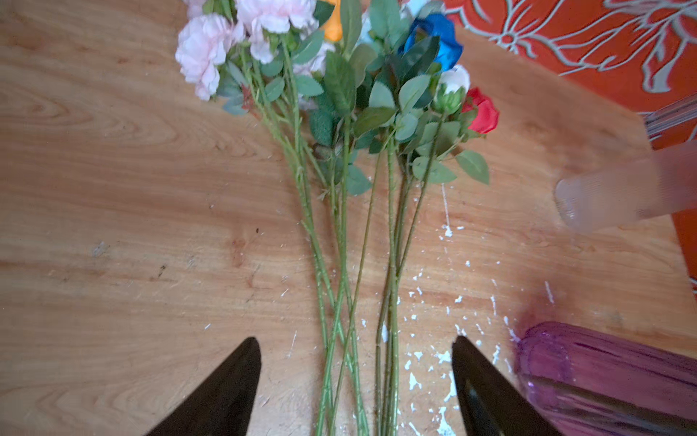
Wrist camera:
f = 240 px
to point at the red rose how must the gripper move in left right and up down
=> right: 18.3 cm, then up: 3.6 cm
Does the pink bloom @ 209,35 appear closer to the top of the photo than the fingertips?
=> yes
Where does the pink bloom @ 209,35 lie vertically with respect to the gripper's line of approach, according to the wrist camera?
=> up: 12.0 cm
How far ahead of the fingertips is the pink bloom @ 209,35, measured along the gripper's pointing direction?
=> around 19.6 cm
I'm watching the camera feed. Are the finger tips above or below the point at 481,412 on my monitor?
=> above
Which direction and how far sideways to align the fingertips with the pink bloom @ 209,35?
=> left: 12.5 cm
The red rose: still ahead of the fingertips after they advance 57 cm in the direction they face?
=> no
